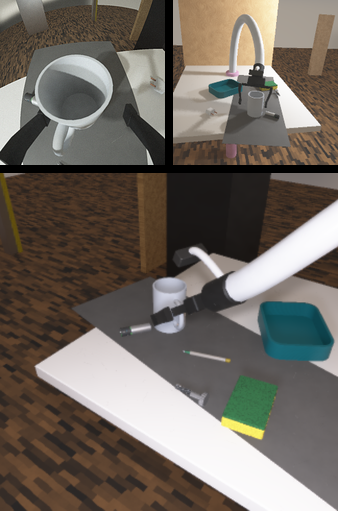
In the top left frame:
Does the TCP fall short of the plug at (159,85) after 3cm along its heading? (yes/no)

yes

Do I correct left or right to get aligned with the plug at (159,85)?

right

